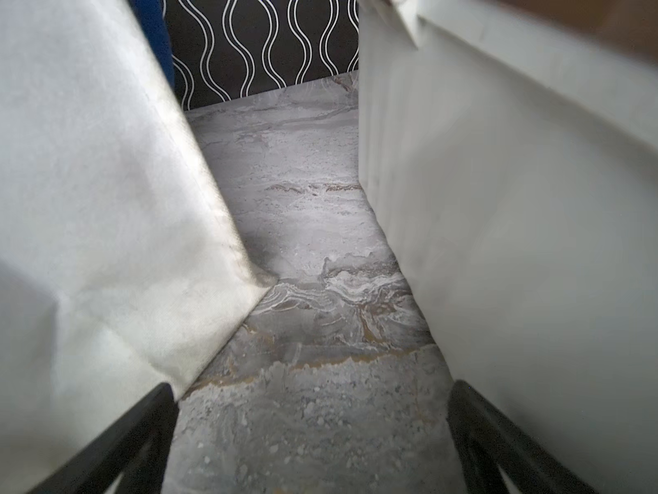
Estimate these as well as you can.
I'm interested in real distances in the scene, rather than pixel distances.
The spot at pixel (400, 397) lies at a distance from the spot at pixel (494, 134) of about 11.7 centimetres.
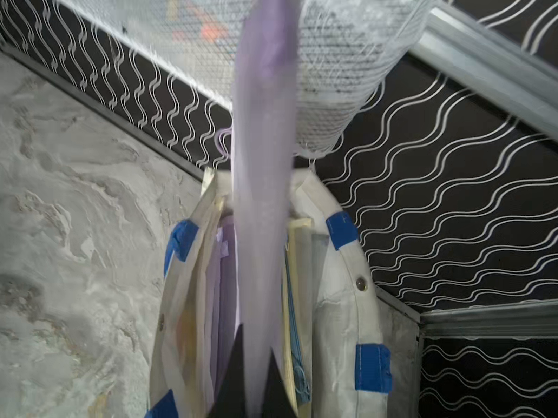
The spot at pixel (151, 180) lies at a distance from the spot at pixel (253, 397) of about 48.9 centimetres.
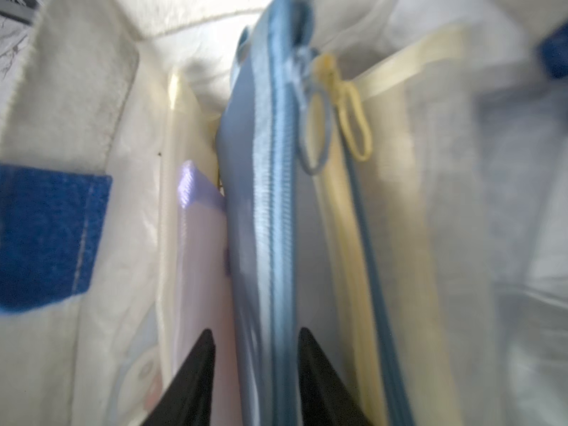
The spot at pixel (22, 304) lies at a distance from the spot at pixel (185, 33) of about 9.9 centimetres.
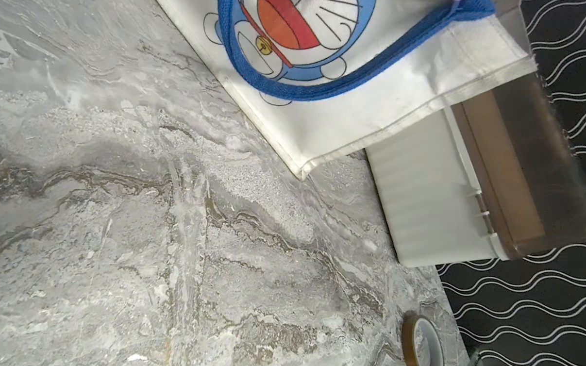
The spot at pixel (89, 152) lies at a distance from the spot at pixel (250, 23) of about 17.0 centimetres.
